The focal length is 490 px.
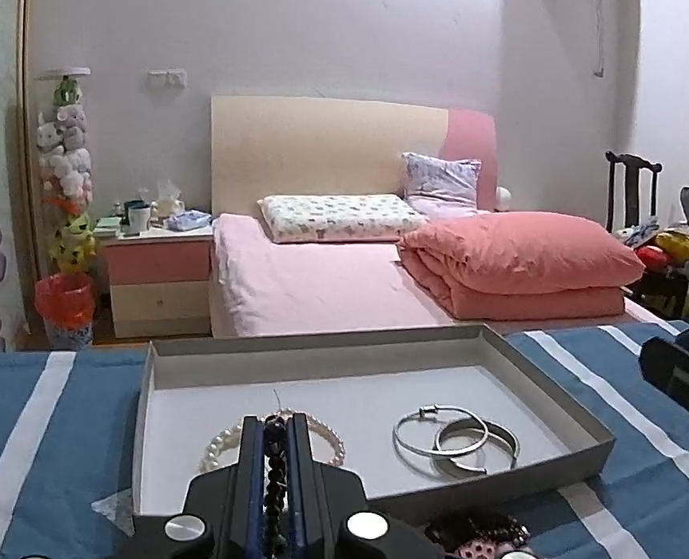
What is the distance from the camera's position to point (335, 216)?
197.3 cm

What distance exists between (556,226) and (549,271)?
0.712 feet

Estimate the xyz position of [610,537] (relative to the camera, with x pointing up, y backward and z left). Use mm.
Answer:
(-162, -257, -182)

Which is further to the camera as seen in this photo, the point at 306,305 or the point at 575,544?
the point at 306,305

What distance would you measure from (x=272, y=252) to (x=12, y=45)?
1473mm

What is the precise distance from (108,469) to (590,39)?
333.2 cm

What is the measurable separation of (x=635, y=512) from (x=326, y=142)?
2.146m

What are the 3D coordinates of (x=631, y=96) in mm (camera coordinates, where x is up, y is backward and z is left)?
(1216, -2713, -1935)

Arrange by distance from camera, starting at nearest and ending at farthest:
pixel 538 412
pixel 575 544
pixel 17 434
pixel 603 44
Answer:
pixel 575 544, pixel 17 434, pixel 538 412, pixel 603 44

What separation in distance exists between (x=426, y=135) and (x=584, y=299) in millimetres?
1292

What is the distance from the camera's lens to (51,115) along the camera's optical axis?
176.1 centimetres

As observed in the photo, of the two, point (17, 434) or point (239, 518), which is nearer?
point (239, 518)

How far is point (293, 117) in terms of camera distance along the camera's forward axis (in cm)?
218.0

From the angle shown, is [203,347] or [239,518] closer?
[239,518]

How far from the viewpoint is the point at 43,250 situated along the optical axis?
197.3cm

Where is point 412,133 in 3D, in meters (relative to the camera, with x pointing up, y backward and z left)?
(0.718, -2.359, -0.345)

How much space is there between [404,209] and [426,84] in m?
0.743

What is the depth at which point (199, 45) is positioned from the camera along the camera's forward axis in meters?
1.997

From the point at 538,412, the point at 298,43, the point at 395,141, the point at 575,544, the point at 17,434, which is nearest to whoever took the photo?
the point at 575,544

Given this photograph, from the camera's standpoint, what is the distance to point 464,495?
0.268 metres

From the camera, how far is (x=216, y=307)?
1714 mm

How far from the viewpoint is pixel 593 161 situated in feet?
9.302

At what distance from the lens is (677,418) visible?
392 millimetres
